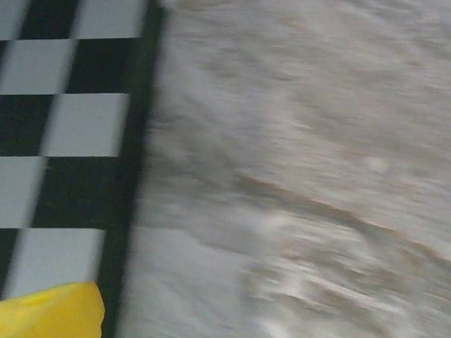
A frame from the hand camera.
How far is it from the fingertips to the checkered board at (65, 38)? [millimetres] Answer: 228
